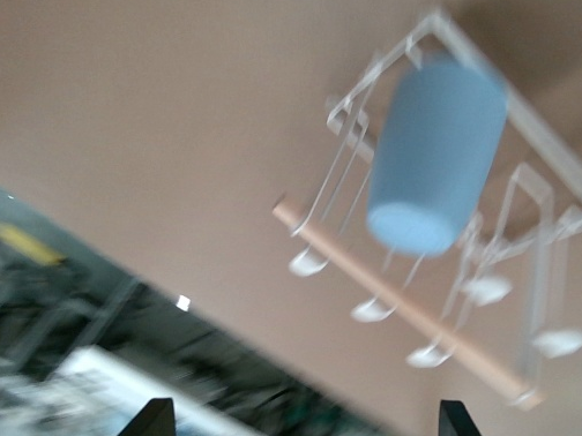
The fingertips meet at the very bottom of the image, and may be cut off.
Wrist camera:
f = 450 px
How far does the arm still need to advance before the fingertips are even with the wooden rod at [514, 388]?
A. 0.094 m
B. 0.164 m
B. 0.164 m
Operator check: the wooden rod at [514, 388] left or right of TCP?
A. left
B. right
B. right
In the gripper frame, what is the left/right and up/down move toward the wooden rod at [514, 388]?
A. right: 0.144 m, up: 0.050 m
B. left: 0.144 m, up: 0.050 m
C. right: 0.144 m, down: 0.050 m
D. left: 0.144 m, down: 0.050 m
C. right: 0.144 m, down: 0.050 m
